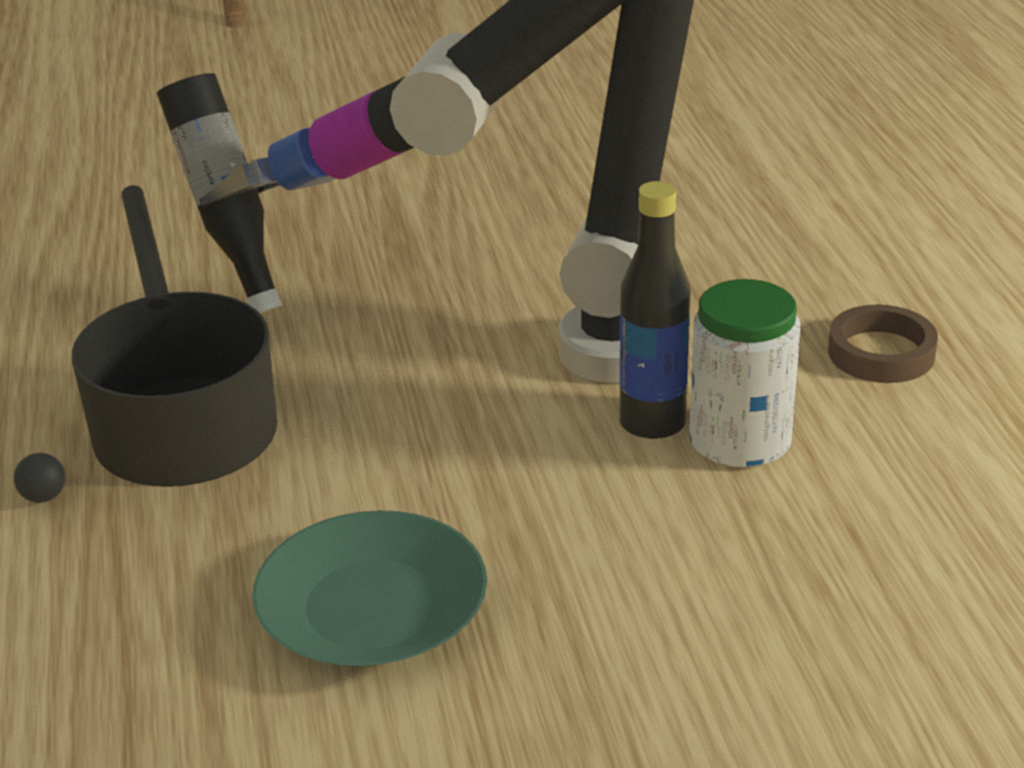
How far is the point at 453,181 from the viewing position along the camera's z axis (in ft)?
6.303

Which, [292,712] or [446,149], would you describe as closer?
[292,712]

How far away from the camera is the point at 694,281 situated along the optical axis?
1727mm

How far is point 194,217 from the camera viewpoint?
1.869 meters

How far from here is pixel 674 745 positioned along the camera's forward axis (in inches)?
47.50

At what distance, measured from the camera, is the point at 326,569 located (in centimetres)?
136.6

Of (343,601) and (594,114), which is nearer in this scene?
(343,601)

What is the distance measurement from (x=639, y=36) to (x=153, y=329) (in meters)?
0.519

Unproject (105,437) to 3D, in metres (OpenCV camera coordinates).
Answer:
(-0.348, 0.046, 1.463)

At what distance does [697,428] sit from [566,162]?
0.572 metres

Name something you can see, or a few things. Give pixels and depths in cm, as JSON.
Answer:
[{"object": "ball", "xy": [39, 477], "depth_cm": 143.1}]

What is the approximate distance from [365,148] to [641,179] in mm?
246

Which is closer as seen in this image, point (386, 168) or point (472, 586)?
point (472, 586)

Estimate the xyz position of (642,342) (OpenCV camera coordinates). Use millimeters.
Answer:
(111, -35, 1454)

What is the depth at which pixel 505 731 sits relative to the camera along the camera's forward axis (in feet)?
4.010

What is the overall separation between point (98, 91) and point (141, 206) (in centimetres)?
56.7

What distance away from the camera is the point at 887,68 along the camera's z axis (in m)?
2.138

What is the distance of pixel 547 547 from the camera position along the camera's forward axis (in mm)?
1390
